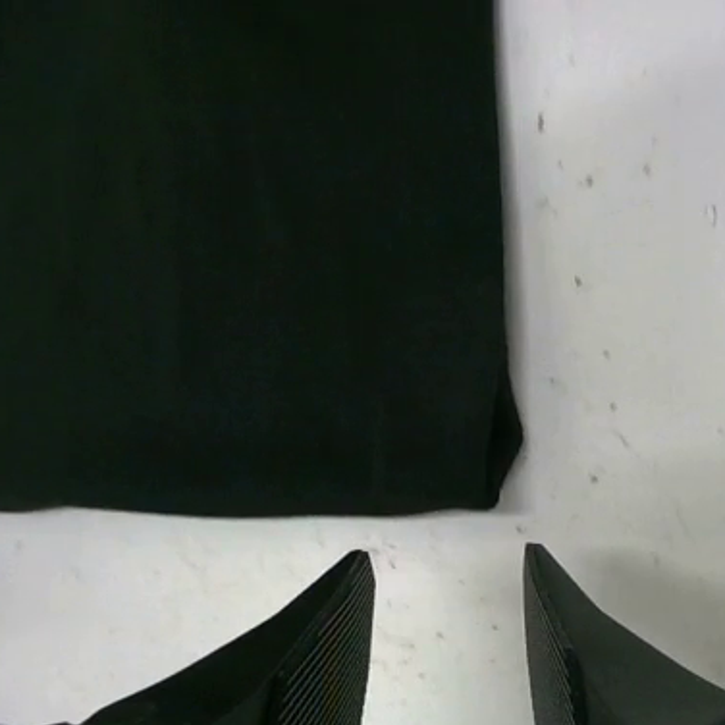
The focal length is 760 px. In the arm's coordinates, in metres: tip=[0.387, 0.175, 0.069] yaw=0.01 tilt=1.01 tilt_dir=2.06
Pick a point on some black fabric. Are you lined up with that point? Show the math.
Black fabric: at (184, 236)
Where the gripper would land if lowered vertically: (565, 539)
Gap right in the picture ≈ -0.143 m
Gap up in the picture ≈ 0.097 m
Picture right, in the arm's axes = (cos(yaw), sin(yaw)) = (cos(0.01), sin(0.01)) = (1.000, 0.010)
Picture up, in the arm's axes = (-sin(yaw), cos(yaw)) = (-0.010, 1.000)
Move = gap right × picture right + gap up × picture up = -0.143 × (1.000, 0.010) + 0.097 × (-0.010, 1.000) = (-0.144, 0.096) m
Goal = tip + move = (0.387, 0.175) + (-0.144, 0.096) = (0.243, 0.271) m
Length of the move = √((-0.144)² + 0.096²) = 0.173 m
Lined up (within 0.02 m)? 0.173 ≥ 0.02, so no
